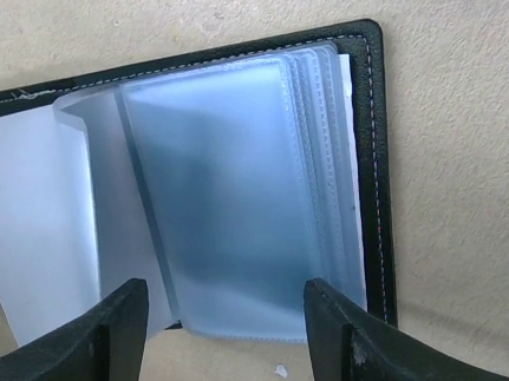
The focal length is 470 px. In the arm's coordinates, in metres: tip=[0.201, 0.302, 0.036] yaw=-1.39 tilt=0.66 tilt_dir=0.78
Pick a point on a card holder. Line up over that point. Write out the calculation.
Card holder: pixel (322, 106)
Where the gripper would land: (244, 271)
Error right in the image ≈ 0.024 m
Error up in the image ≈ 0.057 m
Image right, in the arm's axes = (cos(yaw), sin(yaw)) = (cos(-1.39), sin(-1.39)) = (0.180, -0.984)
Image up, in the arm's axes = (-sin(yaw), cos(yaw)) = (0.984, 0.180)
Move = error right × image right + error up × image up = 0.024 × (0.180, -0.984) + 0.057 × (0.984, 0.180) = (0.060, -0.013) m
Goal = tip + move = (0.201, 0.302) + (0.060, -0.013) = (0.261, 0.289) m
Distance to move = √(0.060² + (-0.013)²) = 0.061 m
Lined up before moving (within 0.02 m)? 0.061 ≥ 0.02, so no
